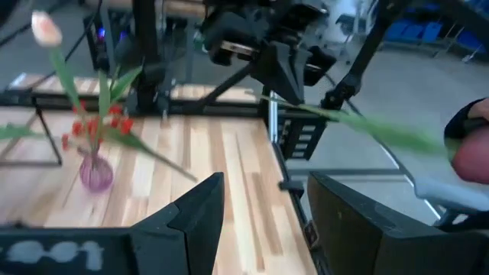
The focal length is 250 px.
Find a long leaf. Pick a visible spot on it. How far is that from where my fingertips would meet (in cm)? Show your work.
Where the fingertips would meet: at (269, 183), depth ≈ 11.0 cm
Long leaf: at (124, 81), depth ≈ 40.5 cm
Ahead = object depth − fingertip depth = 40.5 − 11.0 = 29.5 cm
Right of the fingertips ≈ -21.0 cm
Down from the fingertips ≈ -11.5 cm
Distance = √(ahead² + right² + down²) = √(29.5² + (-21.0)² + (-11.5)²) = 38.0 cm
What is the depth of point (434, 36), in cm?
463.2
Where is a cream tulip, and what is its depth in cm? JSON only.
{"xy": [48, 35], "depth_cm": 37.4}
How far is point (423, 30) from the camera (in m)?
4.541
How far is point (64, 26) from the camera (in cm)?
300.6
